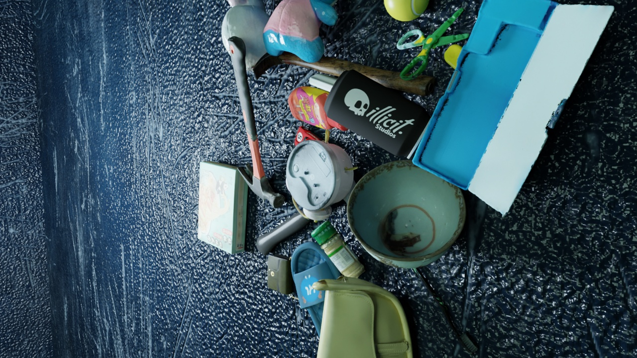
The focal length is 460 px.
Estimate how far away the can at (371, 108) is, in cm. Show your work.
Opposite edges: (332, 86), (420, 136)
Real span: about 14.8 cm
Apparent span = sqrt((420 - 332)^2 + (136 - 86)^2) = 101 px
Distance = focal length * real span / apparent span = 460 * 14.8 / 101 = 67.4 cm
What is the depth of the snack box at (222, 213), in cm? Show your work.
Opposite edges: (224, 163), (221, 249)
Real span: about 20.0 cm
Apparent span = sqrt((224 - 221)^2 + (249 - 163)^2) = 86 px
Distance = focal length * real span / apparent span = 460 * 20.0 / 86 = 107.0 cm
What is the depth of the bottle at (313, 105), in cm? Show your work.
Opposite edges: (290, 109), (347, 128)
Real span: about 10.6 cm
Apparent span = sqrt((347 - 290)^2 + (128 - 109)^2) = 60 px
Distance = focal length * real span / apparent span = 460 * 10.6 / 60 = 81.3 cm
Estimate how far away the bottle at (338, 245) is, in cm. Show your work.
Opposite edges: (318, 226), (358, 277)
Real span: about 11.2 cm
Apparent span = sqrt((358 - 318)^2 + (277 - 226)^2) = 65 px
Distance = focal length * real span / apparent span = 460 * 11.2 / 65 = 79.3 cm
